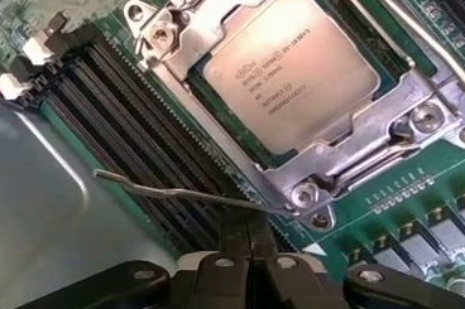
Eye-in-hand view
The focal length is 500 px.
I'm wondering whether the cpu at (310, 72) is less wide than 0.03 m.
No

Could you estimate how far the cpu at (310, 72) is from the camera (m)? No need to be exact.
0.15 m

